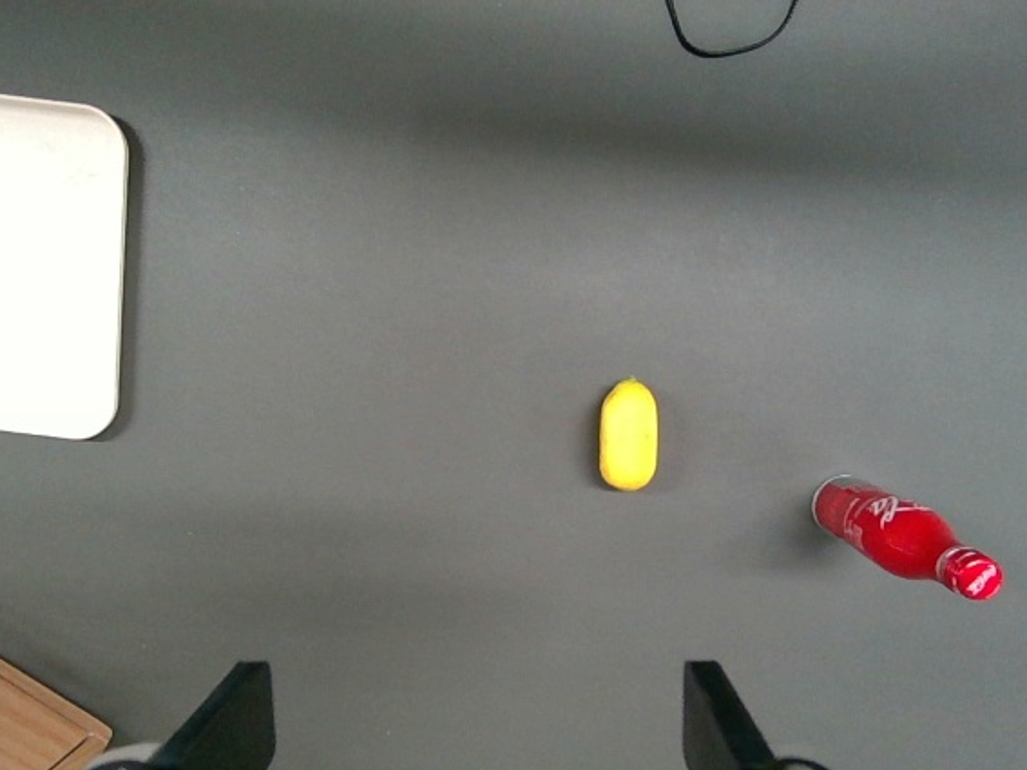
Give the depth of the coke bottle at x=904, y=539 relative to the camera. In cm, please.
I'd say 45.8cm.
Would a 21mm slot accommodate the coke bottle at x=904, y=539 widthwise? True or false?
false
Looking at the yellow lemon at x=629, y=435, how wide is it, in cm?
The yellow lemon at x=629, y=435: about 4.5cm.
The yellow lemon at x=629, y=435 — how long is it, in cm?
I'd say 8.9cm.
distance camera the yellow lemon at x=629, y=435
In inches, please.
Estimated at 20.9in.
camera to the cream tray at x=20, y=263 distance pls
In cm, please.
Roughly 56.3cm from the viewpoint.
